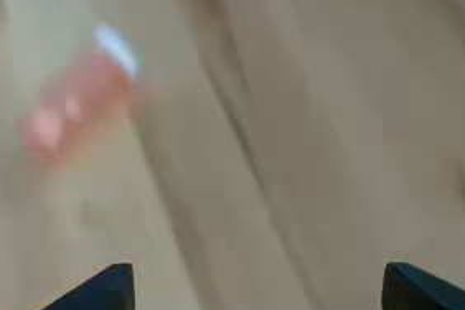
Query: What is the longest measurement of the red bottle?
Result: 7.0 cm
